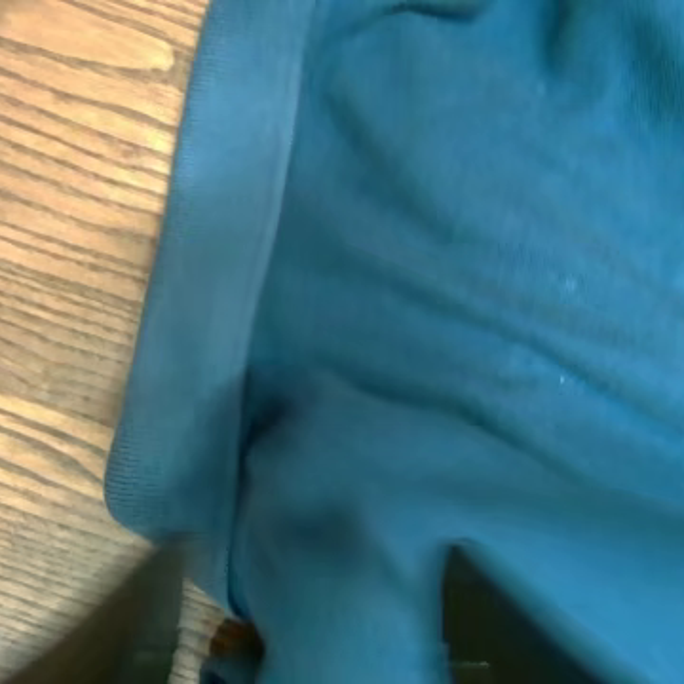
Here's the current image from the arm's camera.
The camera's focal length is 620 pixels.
- What about the blue fabric at (553,354), within 0.3 m of the jaw tips?
- Yes
